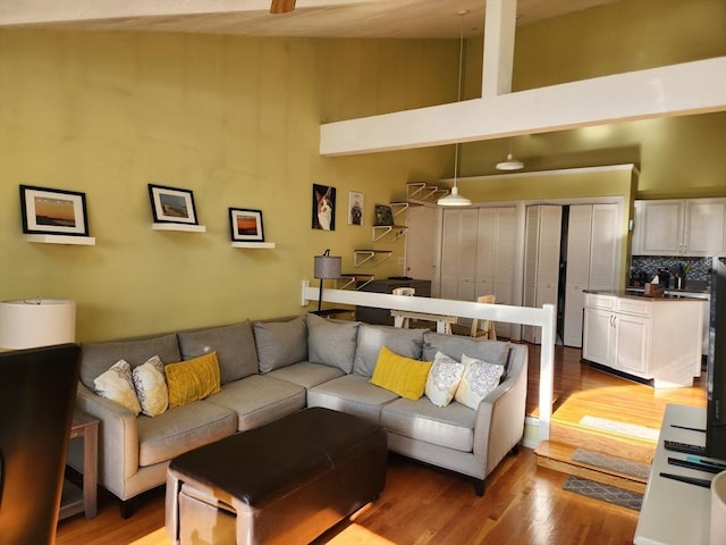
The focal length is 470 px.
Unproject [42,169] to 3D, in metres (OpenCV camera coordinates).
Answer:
(-1.99, -0.64, 2.90)

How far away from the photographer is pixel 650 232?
6.55 metres

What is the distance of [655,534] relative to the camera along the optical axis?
1070 millimetres

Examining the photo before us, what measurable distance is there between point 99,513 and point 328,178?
3.58 meters

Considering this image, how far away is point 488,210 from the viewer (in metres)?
7.11

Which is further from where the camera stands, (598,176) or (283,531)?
(598,176)

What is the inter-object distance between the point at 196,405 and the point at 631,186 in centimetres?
585

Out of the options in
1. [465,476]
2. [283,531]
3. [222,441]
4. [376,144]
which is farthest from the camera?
[376,144]

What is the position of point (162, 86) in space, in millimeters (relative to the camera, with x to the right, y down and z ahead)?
(-1494, -1384, 3492)

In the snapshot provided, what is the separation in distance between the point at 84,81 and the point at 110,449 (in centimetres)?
232

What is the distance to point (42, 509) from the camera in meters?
1.08

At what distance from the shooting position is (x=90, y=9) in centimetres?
274

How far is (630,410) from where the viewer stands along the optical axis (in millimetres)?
3951

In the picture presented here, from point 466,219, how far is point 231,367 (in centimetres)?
476

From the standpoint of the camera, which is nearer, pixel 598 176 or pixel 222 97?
pixel 222 97

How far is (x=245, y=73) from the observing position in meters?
4.09

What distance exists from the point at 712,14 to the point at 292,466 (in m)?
7.28

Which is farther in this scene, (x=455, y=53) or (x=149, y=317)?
(x=455, y=53)

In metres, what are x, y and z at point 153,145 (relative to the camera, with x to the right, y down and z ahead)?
(-1.55, -0.94, 3.47)

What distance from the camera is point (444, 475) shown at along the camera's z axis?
3.18m

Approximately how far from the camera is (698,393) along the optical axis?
14.8 feet

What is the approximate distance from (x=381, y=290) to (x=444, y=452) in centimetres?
267

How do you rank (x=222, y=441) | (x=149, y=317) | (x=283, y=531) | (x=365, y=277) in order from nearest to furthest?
(x=283, y=531)
(x=222, y=441)
(x=149, y=317)
(x=365, y=277)
